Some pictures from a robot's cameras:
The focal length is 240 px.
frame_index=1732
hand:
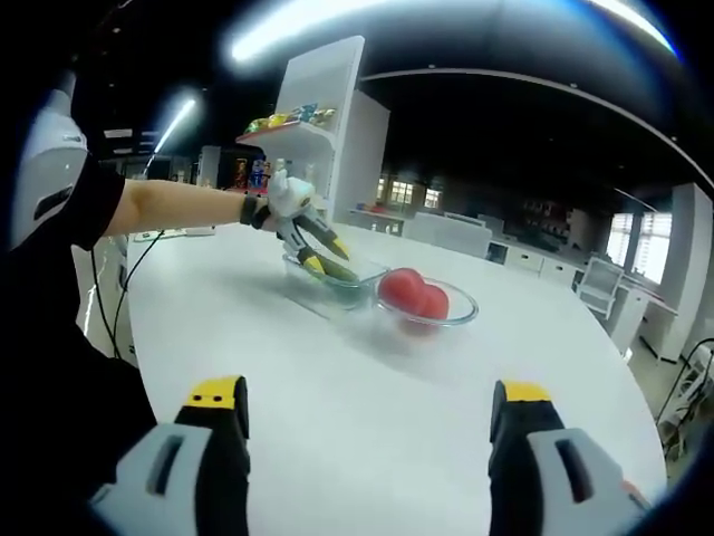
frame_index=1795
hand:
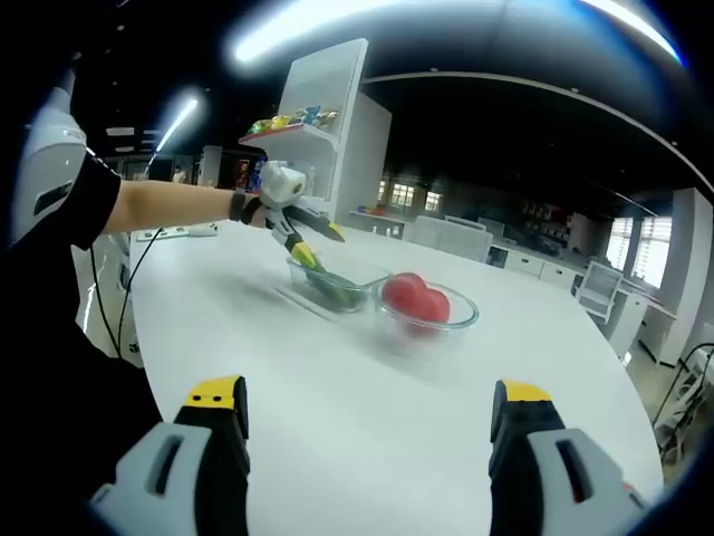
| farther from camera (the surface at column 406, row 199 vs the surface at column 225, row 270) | The surface at column 406, row 199. |
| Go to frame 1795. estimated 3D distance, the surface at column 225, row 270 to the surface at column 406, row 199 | 3824 mm. |
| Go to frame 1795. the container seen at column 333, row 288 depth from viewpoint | 389 mm. |
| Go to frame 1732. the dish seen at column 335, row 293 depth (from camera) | 393 mm. |
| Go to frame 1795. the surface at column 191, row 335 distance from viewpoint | 246 mm. |
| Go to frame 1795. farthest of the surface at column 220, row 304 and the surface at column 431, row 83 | The surface at column 431, row 83. |
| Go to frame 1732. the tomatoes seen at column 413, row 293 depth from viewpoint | 292 mm. |
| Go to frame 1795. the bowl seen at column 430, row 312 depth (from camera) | 337 mm. |
